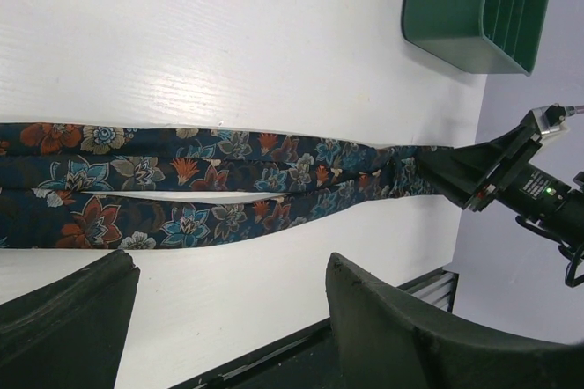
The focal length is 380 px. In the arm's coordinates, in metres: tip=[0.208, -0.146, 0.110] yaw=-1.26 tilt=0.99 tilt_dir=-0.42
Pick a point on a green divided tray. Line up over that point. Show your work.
Green divided tray: pixel (481, 34)
Going straight down, the gripper lands at: (115, 218)
Offset right in the image: about 0.362 m
Offset up in the image: about 0.143 m
Image right, in the arm's axes = (cos(yaw), sin(yaw)) = (cos(-1.26), sin(-1.26)) = (0.306, -0.952)
Image up, in the arm's axes = (-sin(yaw), cos(yaw)) = (0.952, 0.306)
Move = offset right * image right + offset up * image up = 0.362 * (0.306, -0.952) + 0.143 * (0.952, 0.306) = (0.247, -0.301) m
Goal = tip + move = (0.208, -0.146) + (0.247, -0.301) = (0.455, -0.447) m
Length of the move = sqrt(0.247^2 + (-0.301)^2) = 0.389 m
Lined up to begin with (within 0.02 m)? 0.389 >= 0.02, so no
